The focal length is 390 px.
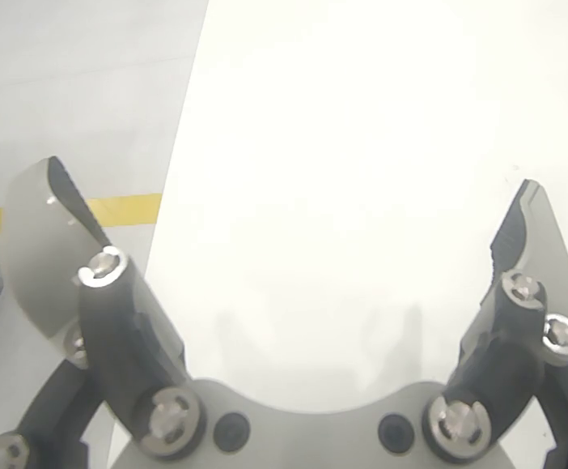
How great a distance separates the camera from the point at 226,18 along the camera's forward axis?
18.15 inches

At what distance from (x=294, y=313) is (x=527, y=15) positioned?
382 mm

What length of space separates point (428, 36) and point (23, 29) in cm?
238.9

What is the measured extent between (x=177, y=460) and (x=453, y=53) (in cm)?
40.6

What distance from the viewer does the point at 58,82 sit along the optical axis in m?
1.69

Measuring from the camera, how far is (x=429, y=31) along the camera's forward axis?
1.226 ft

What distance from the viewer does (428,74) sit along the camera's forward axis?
0.35 metres

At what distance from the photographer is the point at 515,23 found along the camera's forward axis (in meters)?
0.35

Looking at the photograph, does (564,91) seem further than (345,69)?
No

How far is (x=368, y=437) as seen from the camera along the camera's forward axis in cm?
6.5

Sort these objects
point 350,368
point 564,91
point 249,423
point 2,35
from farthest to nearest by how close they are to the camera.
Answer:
point 2,35
point 564,91
point 350,368
point 249,423

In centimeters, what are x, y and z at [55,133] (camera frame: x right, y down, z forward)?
(-90.9, -39.8, 154.6)

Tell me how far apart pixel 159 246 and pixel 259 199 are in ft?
0.30

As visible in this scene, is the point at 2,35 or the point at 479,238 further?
the point at 2,35

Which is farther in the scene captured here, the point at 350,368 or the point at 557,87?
the point at 557,87

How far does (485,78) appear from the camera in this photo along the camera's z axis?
332mm

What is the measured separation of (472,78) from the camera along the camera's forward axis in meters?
0.34

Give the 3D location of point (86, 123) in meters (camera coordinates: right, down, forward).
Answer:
(-0.783, -0.434, 1.529)

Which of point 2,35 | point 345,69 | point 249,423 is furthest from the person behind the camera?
point 2,35

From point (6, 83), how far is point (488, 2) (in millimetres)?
2121

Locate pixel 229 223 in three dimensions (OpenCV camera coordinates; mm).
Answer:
(-45, -10, 332)

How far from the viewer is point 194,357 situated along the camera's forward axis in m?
0.29

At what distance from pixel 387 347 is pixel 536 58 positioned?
0.30 metres
